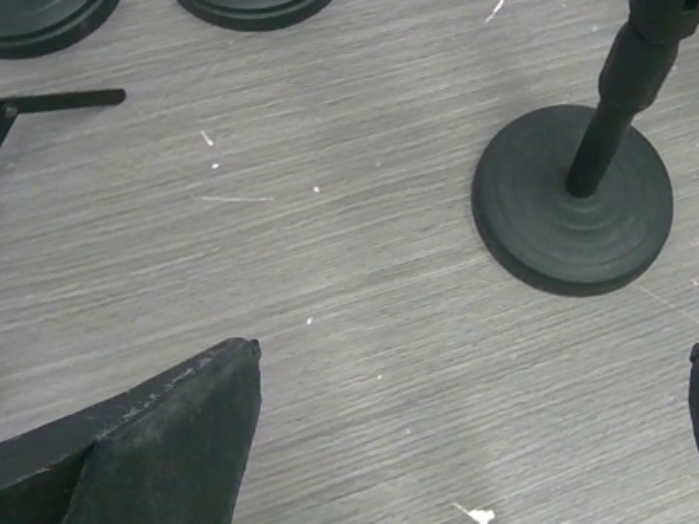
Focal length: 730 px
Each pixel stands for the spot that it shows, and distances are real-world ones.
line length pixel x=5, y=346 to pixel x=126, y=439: 32 centimetres.
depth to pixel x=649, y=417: 34 centimetres.
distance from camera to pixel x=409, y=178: 40 centimetres.
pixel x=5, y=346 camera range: 38 centimetres.
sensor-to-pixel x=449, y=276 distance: 38 centimetres.
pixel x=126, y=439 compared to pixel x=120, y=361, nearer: Pixel x=126, y=439.
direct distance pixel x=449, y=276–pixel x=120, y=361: 17 centimetres.
